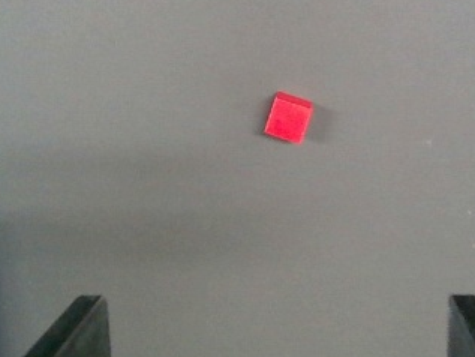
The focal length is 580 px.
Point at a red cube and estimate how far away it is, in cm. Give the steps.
Location: (289, 117)
Endpoints: (283, 138), (295, 97)
Size in pixels = sqrt((295 - 283)**2 + (138 - 97)**2) = 43 px
Physical size ~ 4.2 cm
Distance from the camera = focal length * physical size / size in pixels = 580 * 4.2 / 43 = 56.7 cm
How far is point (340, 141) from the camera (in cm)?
58.3
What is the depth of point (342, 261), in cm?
60.9
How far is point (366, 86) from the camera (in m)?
0.572
